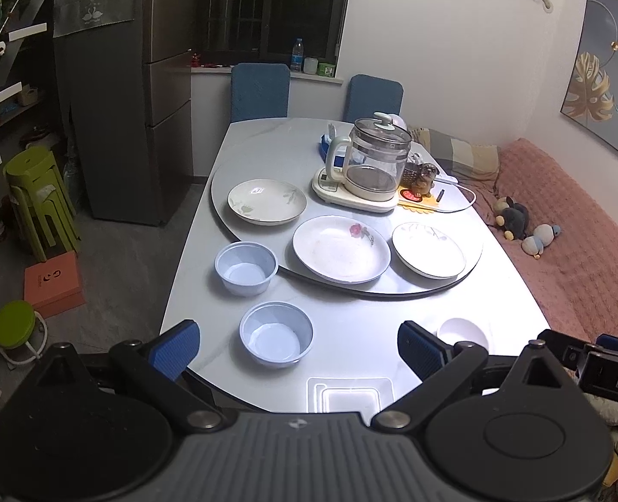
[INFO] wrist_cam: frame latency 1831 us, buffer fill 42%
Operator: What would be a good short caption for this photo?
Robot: Gripper over a set dining table
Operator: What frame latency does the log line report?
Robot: 1831 us
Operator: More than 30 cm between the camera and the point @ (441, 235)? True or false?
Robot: true
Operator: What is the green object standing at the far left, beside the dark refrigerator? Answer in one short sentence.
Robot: It is a stack of green plastic stools.
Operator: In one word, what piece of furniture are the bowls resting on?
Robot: Table
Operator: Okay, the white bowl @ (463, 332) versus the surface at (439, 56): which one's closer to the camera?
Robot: the white bowl @ (463, 332)
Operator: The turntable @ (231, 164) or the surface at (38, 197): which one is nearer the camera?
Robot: the turntable @ (231, 164)
